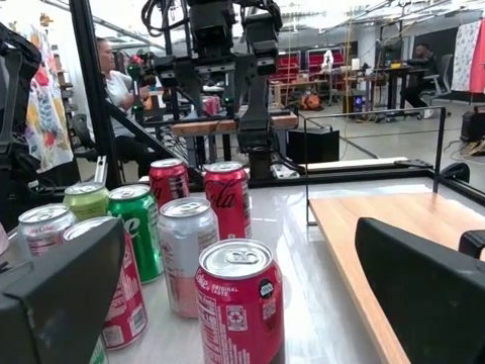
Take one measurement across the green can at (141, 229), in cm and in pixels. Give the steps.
Physical size ≈ 12.7 cm
Edge pixels: (122, 186), (161, 272)
Size in pixels = √((161 − 122)² + (272 − 186)²) = 94 px
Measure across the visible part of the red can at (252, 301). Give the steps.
Physical size ≈ 6.0 cm
Edge pixels: (198, 305), (282, 299)
Size in pixels = √((282 − 198)² + (305 − 299)²) = 84 px
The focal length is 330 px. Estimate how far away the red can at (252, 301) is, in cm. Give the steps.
Depth = focal length × physical size ÷ size in pixels = 330 × 6.0 ÷ 84 = 23.6 cm
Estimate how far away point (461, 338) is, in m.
0.07
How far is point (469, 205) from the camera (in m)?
0.57
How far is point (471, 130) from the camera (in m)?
3.51
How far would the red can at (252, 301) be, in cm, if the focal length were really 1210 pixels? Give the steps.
Depth = focal length × physical size ÷ size in pixels = 1210 × 6.0 ÷ 84 = 86.4 cm
